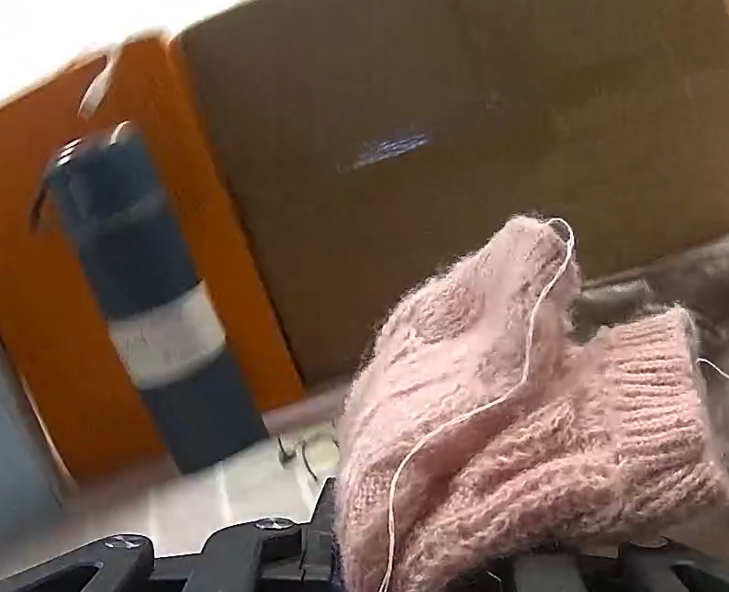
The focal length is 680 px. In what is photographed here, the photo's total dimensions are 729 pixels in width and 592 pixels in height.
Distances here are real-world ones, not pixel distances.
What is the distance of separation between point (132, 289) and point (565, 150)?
317 millimetres

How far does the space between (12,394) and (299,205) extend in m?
0.241

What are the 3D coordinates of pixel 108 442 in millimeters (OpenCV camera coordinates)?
(-183, 103, 459)

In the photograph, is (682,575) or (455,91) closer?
(682,575)

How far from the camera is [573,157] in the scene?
487mm

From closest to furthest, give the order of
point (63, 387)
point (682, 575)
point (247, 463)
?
point (682, 575)
point (247, 463)
point (63, 387)

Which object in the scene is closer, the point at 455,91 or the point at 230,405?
the point at 230,405

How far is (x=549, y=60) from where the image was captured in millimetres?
468

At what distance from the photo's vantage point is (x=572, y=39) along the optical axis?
46.5 centimetres

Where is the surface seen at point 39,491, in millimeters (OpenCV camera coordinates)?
(-226, 133, 426)

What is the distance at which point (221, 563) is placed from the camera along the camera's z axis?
0.274 feet

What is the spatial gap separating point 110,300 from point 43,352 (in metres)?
0.093

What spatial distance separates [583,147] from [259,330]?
0.271m

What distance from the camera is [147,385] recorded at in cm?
39.6

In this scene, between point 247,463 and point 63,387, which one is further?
point 63,387

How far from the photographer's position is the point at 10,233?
0.414 meters

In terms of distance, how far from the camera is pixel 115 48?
0.404m

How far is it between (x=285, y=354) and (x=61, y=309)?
15.9 cm

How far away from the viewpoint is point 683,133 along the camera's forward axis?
48.9 centimetres

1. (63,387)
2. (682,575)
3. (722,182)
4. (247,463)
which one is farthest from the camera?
(722,182)

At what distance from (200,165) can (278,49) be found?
9.7 centimetres

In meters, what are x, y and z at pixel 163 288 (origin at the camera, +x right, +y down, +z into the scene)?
(-0.116, -0.005, 0.387)

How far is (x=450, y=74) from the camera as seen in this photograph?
46.5 cm
